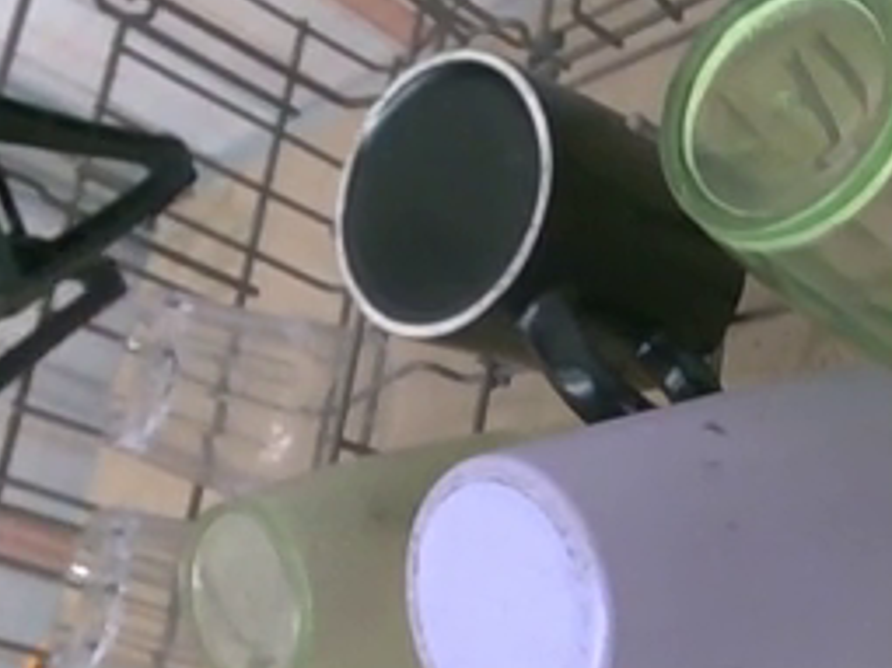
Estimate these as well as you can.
- Sweeping your gaze from the left side of the picture, which of the cup or the black mug would you notice later?
- The cup
- Which half of the frame is the better place to drop a tool that must not touch the cup, right or left?
- Left
- Does a band rising from the image's bottom edge touch the black mug before it touches the cup?
- No
